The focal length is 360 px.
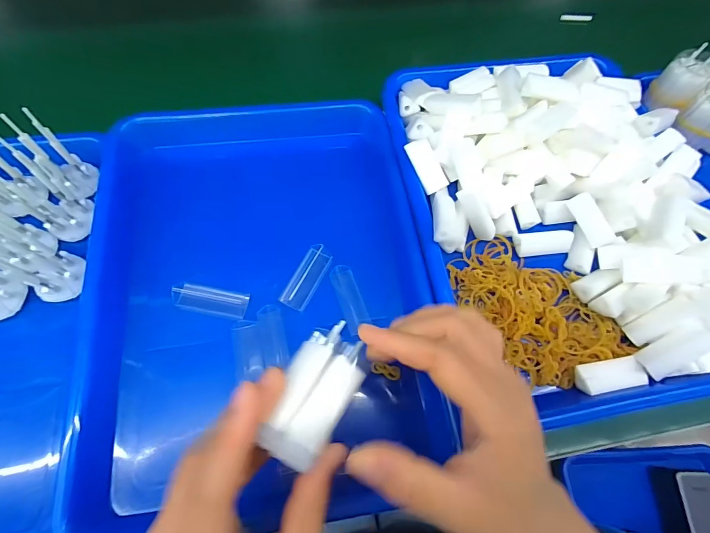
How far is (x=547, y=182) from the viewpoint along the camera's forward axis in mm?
313

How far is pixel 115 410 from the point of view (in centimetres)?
24.6

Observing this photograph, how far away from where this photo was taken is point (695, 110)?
32.4 cm

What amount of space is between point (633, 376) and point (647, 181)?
163 mm

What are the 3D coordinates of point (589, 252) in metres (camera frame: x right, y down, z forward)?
(0.193, -0.012, 0.297)

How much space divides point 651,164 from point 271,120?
0.34m

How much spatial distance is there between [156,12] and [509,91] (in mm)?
2359

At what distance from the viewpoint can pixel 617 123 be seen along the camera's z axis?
12.08 inches

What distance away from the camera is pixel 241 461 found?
141 millimetres

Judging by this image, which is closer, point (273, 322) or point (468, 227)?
point (273, 322)

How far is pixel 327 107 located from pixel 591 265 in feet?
0.89

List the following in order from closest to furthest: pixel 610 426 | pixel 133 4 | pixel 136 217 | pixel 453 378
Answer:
1. pixel 453 378
2. pixel 610 426
3. pixel 136 217
4. pixel 133 4

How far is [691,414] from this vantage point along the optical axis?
0.869 feet

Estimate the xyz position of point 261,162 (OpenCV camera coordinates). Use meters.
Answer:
(-0.089, -0.099, 0.342)

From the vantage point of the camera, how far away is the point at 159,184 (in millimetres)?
312

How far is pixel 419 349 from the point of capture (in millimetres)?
174

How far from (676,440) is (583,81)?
1018 mm

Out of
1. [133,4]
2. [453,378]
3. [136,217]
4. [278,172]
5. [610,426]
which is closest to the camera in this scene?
[453,378]

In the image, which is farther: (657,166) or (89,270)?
(657,166)

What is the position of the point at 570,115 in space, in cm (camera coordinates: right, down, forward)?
(18.0, -12.6, 30.0)

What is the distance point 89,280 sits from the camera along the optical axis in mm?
261

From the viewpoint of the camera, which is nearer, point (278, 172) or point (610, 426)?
point (610, 426)

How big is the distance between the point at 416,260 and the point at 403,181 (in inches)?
2.86
